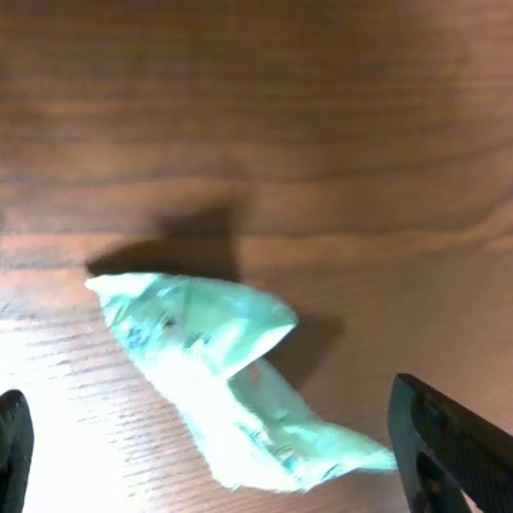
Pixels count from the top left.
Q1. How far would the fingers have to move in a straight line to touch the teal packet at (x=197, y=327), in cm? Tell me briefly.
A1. Around 6.4 cm, I'd say.

